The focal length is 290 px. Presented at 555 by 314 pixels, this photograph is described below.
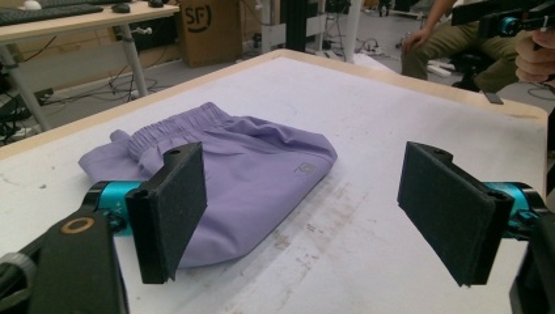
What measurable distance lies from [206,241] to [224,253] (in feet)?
0.054

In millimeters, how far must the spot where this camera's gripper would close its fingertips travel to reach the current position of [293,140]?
223

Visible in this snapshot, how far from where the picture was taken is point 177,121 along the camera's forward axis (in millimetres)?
333

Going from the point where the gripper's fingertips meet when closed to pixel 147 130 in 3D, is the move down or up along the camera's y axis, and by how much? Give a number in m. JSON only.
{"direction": "up", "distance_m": 0.032}

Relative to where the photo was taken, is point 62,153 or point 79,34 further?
point 79,34

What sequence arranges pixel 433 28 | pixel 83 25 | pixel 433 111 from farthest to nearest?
pixel 433 28 → pixel 83 25 → pixel 433 111

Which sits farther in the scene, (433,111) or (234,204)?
(433,111)

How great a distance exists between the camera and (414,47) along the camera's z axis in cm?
160.3

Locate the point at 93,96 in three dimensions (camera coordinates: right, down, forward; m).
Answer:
(-1.375, -0.456, 2.106)

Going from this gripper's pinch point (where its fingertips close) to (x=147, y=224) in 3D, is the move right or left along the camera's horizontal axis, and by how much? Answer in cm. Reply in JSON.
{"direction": "left", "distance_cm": 4.0}

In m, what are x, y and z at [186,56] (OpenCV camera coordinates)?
(-0.838, -0.921, 2.601)

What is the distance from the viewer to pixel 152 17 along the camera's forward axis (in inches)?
53.72

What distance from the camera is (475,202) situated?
0.230ft

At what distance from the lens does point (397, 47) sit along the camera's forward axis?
297.8cm

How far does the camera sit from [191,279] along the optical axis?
0.217 meters

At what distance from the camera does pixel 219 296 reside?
206mm

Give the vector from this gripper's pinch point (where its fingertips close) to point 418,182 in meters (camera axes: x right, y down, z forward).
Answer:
(0.038, 0.007, -0.016)

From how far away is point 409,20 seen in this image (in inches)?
155.45

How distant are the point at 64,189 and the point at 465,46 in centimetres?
182.5

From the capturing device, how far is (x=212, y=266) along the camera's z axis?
0.227m

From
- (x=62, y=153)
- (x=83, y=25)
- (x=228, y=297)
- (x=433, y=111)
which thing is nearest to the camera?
(x=228, y=297)

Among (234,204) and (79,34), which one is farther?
(79,34)

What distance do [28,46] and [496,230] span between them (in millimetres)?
2702

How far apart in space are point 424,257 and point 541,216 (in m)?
0.187

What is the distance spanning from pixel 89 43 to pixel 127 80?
0.357 m

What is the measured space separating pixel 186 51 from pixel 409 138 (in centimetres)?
256.0

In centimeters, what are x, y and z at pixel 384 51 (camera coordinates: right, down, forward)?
(108.9, -108.1, 289.7)
